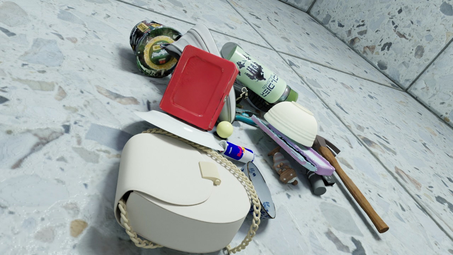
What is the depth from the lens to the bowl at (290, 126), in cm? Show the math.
Edges: (269, 109), (315, 139)
True size across the view ≈ 14.5 cm
Apparent size = √((315 - 269)² + (139 - 109)²) = 55 px
Focal length ≈ 320 px
Distance = focal length · true size / apparent size = 320 · 14.5 / 55 = 84.4 cm
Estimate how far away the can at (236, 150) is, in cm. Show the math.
Edges: (218, 143), (255, 157)
True size across the view ≈ 8.5 cm
Apparent size = √((255 - 218)² + (157 - 143)²) = 40 px
Distance = focal length · true size / apparent size = 320 · 8.5 / 40 = 68.0 cm
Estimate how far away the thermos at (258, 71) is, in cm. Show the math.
Edges: (223, 45), (296, 101)
True size across the view ≈ 26.1 cm
Apparent size = √((296 - 223)² + (101 - 45)²) = 92 px
Distance = focal length · true size / apparent size = 320 · 26.1 / 92 = 90.8 cm
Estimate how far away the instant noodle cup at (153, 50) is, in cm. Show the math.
Edges: (154, 21), (154, 77)
True size across the view ≈ 14.7 cm
Apparent size = 77 - 21 = 56 px
Distance = focal length · true size / apparent size = 320 · 14.7 / 56 = 84.0 cm
